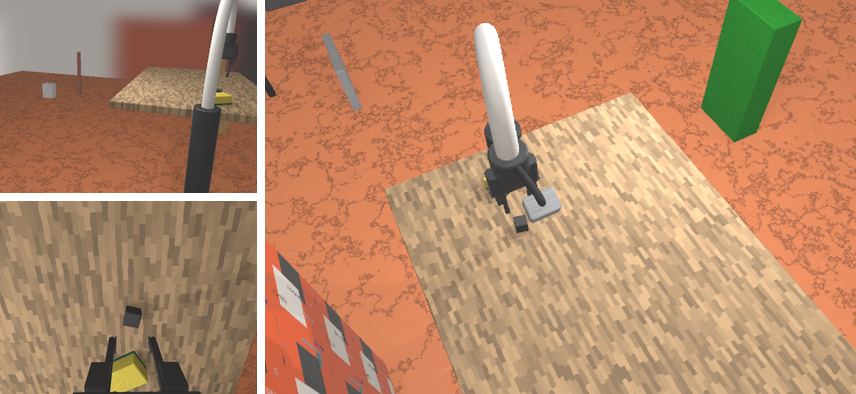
**What's the depth of the block seen at (132, 317) in this frame? A rough figure will do.**
240mm

**Please give distance of pixel (179, 325) from pixel (110, 312). A rough figure will do.**
131mm

**What's the camera depth reading for the sponge seen at (128, 373)? A rough figure will do.**
275mm

**How far apart are the block seen at (132, 317) and the sponge seen at (128, 373) in real space, point to point? A rough figure will do.**
116mm

**Which is more close to camera, pixel (58, 219) or pixel (110, 312)?**
Pixel (58, 219)

**What's the depth of pixel (239, 313) in this frame? A rough figure will do.**
265mm

**Could you check if pixel (178, 334) is closer to the camera than 100mm?**
No

